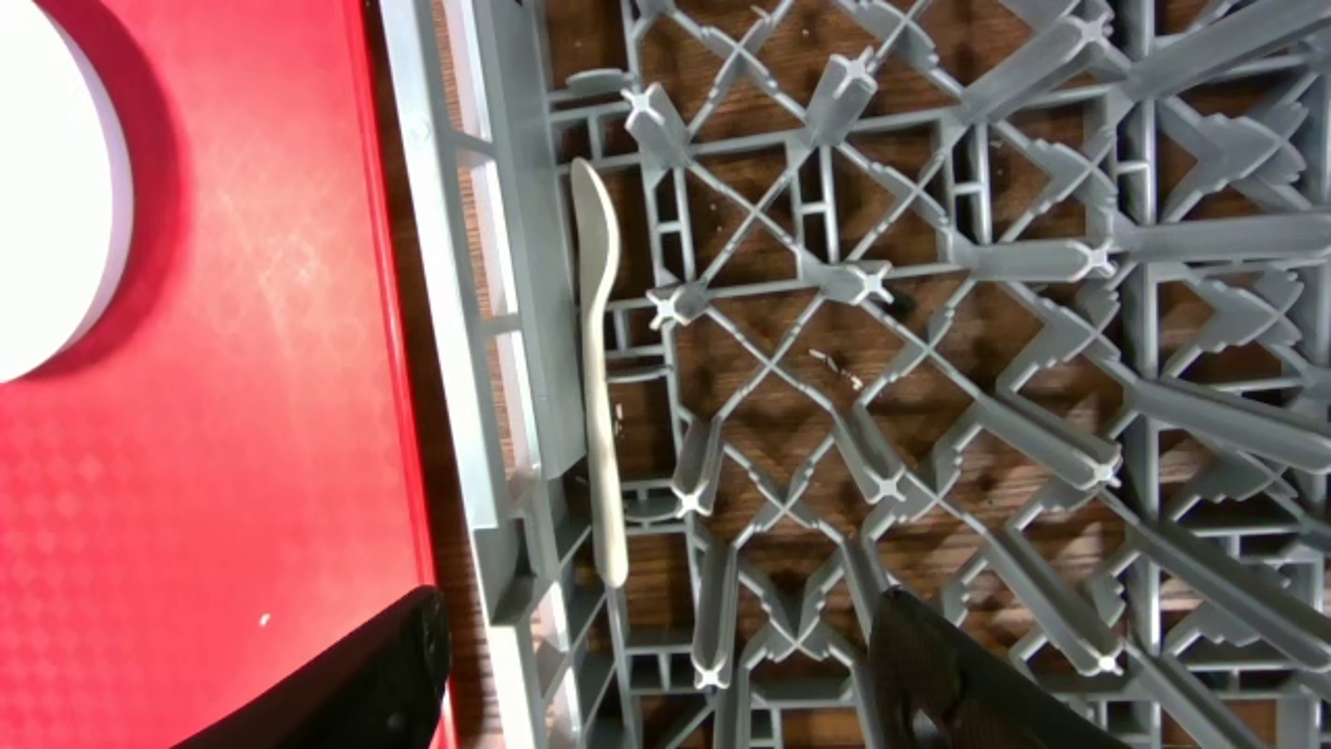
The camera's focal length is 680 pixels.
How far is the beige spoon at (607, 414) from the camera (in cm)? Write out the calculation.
Actual size ≈ 15.7 cm
Opposite edges: (593, 168), (617, 588)
Size in pixels = √((617 − 593)² + (588 − 168)²) = 421 px
Depth = focal length × actual size / size in pixels = 680 × 15.7 / 421 = 25.4 cm
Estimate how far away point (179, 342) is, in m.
0.303
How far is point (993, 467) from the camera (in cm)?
26.4
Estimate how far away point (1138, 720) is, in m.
0.258
